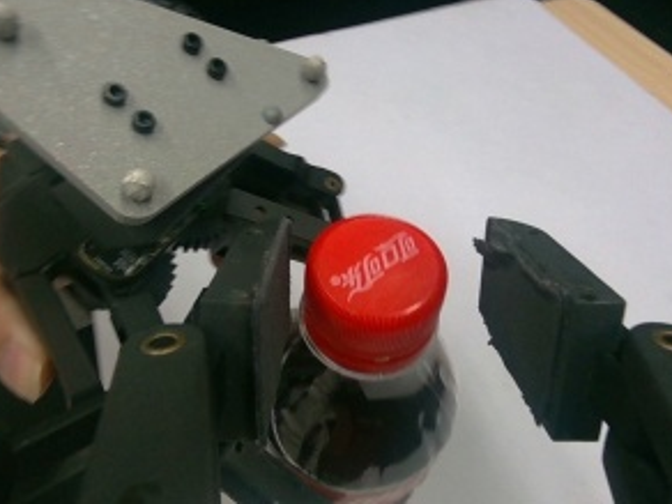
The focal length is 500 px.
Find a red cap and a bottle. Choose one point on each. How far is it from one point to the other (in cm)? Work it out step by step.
Red cap: at (373, 263), depth ≈ 10.3 cm
Bottle: at (364, 401), depth ≈ 12.3 cm
Gap across the image ≈ 3.5 cm
Depth gap = 12.3 - 10.3 = 2.0 cm
Distance = √(gap across the image² + depth gap²) = √(3.5² + 2.0²) = 4.0 cm
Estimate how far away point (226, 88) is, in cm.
10.5
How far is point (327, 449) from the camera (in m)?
0.128
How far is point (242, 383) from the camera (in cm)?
7.2
